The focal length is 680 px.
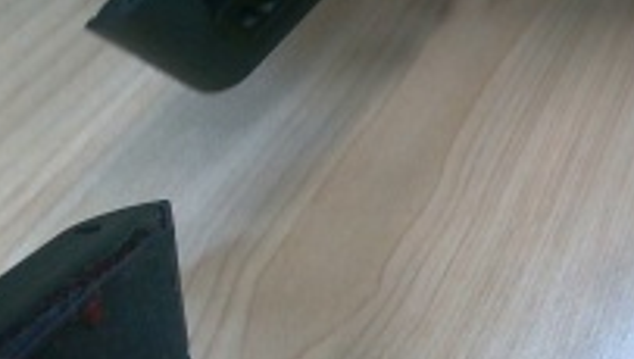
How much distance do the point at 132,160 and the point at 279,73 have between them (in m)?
0.04

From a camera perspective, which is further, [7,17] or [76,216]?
[7,17]

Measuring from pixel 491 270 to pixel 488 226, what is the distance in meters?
0.01

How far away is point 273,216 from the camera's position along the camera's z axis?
15.1 cm

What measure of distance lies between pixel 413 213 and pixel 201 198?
0.05 m

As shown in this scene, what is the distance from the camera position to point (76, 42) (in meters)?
0.18

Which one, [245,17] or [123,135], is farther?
[123,135]

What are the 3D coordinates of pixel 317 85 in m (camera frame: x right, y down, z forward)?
(0.001, -0.023, 0.174)

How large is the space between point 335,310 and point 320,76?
2.54 inches

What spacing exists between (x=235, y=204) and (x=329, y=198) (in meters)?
0.02

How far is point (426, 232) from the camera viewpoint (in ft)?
0.49

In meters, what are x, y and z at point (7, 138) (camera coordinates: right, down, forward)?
(-0.066, -0.009, 0.163)

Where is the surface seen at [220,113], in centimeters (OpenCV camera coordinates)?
(-2.2, -1.5, 16.8)

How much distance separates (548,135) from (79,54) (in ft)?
0.38

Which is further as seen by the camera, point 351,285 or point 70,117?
point 70,117

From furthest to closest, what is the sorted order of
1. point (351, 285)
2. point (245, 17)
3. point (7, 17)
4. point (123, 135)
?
point (7, 17), point (123, 135), point (351, 285), point (245, 17)

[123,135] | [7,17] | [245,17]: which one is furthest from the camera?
[7,17]

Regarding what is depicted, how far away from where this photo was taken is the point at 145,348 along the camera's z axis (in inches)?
3.29

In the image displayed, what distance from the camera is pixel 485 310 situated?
13.7 centimetres

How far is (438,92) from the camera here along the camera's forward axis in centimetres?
17.3

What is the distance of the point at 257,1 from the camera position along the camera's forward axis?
4.55 inches

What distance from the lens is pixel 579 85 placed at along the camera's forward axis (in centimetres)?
17.5

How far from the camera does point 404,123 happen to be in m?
0.17
